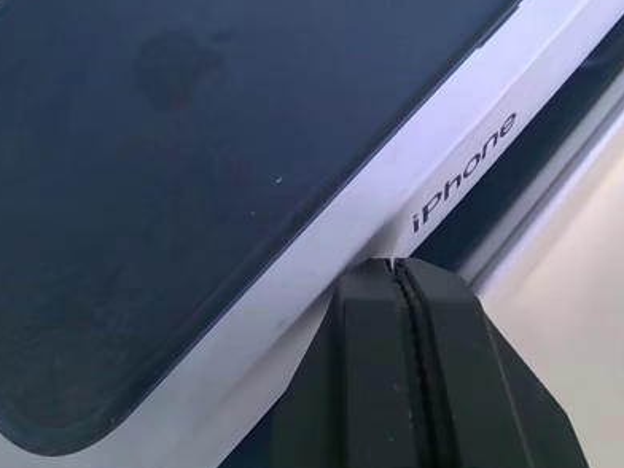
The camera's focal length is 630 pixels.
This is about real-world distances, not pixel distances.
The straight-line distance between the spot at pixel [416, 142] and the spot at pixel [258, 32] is 3 centimeters.
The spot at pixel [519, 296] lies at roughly 13 centimeters from the camera.
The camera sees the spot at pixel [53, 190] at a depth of 10 centimeters.
